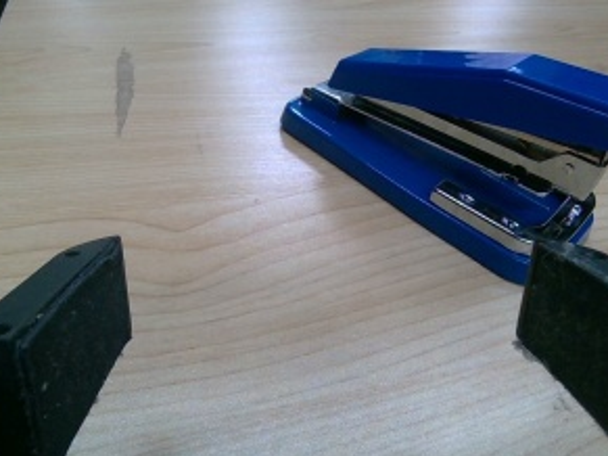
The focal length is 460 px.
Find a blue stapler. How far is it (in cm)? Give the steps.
Location: (479, 134)
Opposite edges: (347, 56), (592, 191)
Size in the image = sqrt((592 - 347)^2 + (191 - 56)^2) = 280 px
Actual size ≈ 10.5 cm
Distance from the camera = focal length * actual size / size in the image = 460 * 10.5 / 280 = 17.2 cm
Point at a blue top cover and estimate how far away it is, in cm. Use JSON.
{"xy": [525, 93], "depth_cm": 14.4}
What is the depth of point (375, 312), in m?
0.147
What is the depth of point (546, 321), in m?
0.083
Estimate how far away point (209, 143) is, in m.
0.205
